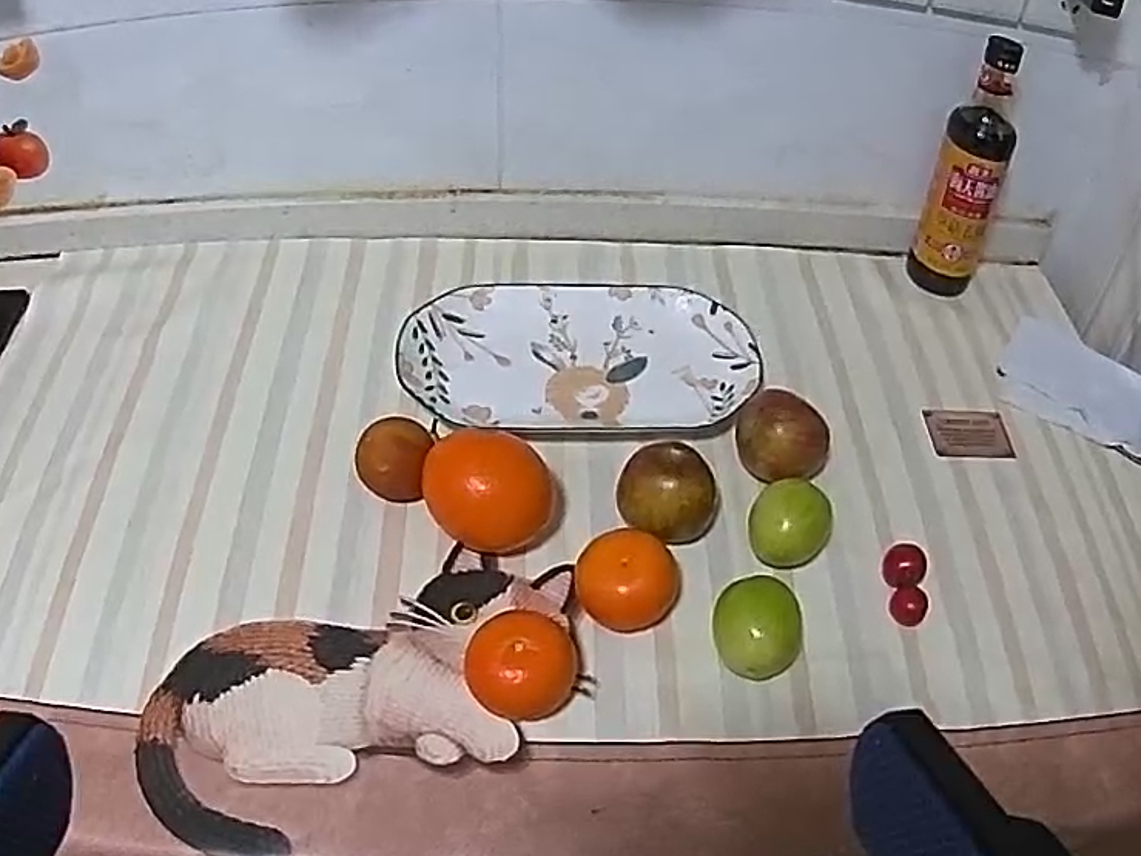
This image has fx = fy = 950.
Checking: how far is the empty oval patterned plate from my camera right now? 28.5 inches
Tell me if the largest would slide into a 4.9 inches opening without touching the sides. Yes
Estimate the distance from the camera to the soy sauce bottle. 26.8 inches
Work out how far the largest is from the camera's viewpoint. 22.7 inches
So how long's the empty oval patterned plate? 10.9 inches
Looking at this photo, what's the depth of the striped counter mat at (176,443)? 26.8 inches
